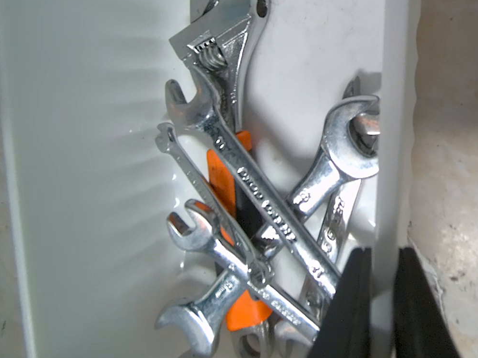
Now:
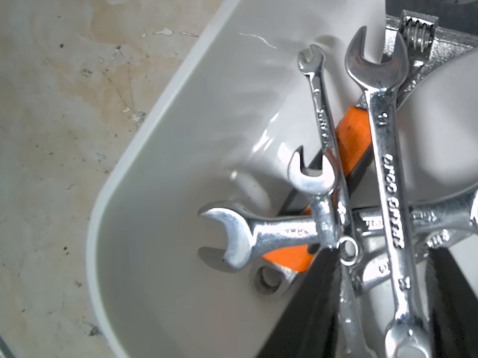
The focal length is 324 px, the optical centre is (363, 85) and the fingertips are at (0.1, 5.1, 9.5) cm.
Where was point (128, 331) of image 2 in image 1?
out of view
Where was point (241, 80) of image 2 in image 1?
[108, 194]
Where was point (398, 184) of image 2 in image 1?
[263, 187]
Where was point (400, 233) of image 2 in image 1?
[287, 227]
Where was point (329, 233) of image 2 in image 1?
[242, 271]
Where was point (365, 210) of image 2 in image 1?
[259, 228]
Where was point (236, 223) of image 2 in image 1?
[181, 315]
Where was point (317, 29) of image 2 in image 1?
[156, 110]
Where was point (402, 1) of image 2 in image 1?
[181, 39]
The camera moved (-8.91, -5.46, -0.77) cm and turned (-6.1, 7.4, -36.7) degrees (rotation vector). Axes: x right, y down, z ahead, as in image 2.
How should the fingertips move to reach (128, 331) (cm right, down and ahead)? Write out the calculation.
Same point in image 1: out of view, so can't triangulate
Estimated depth ≈ 13.4 cm
Right of the camera ≈ -9.8 cm
Down from the camera ≈ 9.6 cm
Offset = (right, down, depth) - fingertips = (-9.8, 9.6, 13.4) - (0.1, 5.1, 9.5) = (-9.9, 4.5, 3.9) cm
Between the fingers? no
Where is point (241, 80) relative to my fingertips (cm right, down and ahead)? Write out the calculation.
Same point in image 1: (108, 194)
Lens distortion: small
With the camera's turn undone = (108, 194) rotated by (6.1, -7.4, 36.7) degrees = (29, -37)
Shift in x = 29 - 241 = -212 px
Pixels from centre = 29 - 363 = -334 px
Depth = (focal length × move right - pixels from centre × move ahead) / shift = (324 × (-8.91) - (-334) × (-0.77)) / (-212) = (-2886.84 - 257.18) / (-212) = -3144.02 / (-212) = 14.8 cm
Right of the camera = (x - centre x) × depth / focal length = (241 - 363) × 14.8 / 324 = -5.6 cm
Down from the camera = (y - centre y) × depth / focal length = (80 - 85) × 14.8 / 324 = -0.2 cm
Offset = (right, down, depth) - fingertips = (-5.6, -0.2, 14.8) - (0.1, 5.1, 9.5) = (-5.7, -5.3, 5.3) cm
Between the fingers? no
